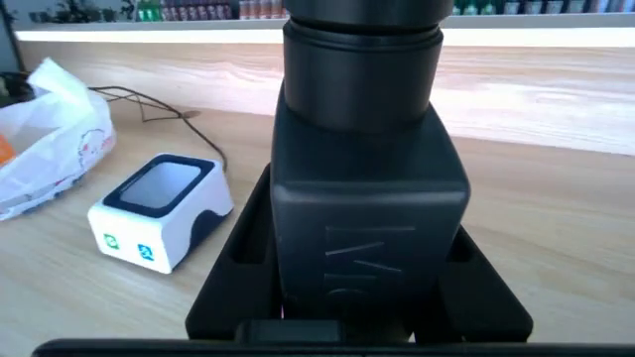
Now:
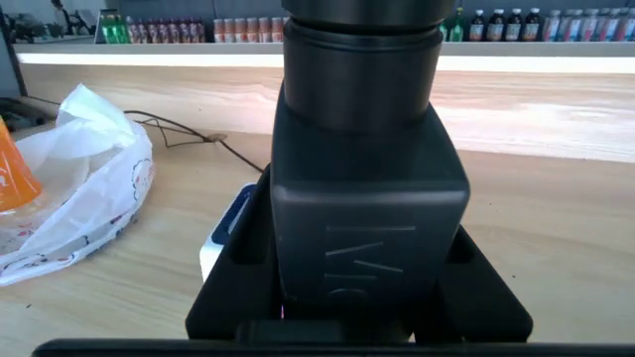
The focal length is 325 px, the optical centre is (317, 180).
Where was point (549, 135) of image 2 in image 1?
[506, 118]
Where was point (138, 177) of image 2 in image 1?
[86, 145]
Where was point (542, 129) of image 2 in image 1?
[498, 111]
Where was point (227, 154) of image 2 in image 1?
[190, 129]
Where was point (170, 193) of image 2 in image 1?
[122, 163]
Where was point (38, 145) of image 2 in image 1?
[20, 115]
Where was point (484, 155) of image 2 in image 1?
hidden
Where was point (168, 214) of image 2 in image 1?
[110, 181]
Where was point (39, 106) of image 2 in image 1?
hidden
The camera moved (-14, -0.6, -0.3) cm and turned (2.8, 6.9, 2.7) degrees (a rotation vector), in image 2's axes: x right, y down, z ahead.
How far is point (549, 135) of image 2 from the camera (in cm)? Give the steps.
Same point in image 1: (506, 118)
Lens distortion: small
Corrected for the turn = (506, 118) rotated by (-2.8, -6.9, -2.7) degrees = (453, 130)
Disparity in x = 453 - 549 = -96 px
Pixels from centre = 453 - 317 = 136 px
Depth = (focal length × move right - pixels from centre × move ahead) / disparity = (325 × (-14) - 136 × (-0.3)) / (-96) = (-4550 - (-40.8)) / (-96) = -4509.2 / (-96) = 47.0 cm
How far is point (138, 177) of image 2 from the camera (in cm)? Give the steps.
Same point in image 1: (86, 145)
Lens distortion: small
Corrected for the turn = (86, 145) rotated by (-2.8, -6.9, -2.7) degrees = (21, 171)
Disparity in x = 21 - 138 = -117 px
Pixels from centre = 21 - 317 = -296 px
Depth = (focal length × move right - pixels from centre × move ahead) / disparity = (325 × (-14) - (-296) × (-0.3)) / (-117) = (-4550 - 88.8) / (-117) = -4638.8 / (-117) = 39.6 cm
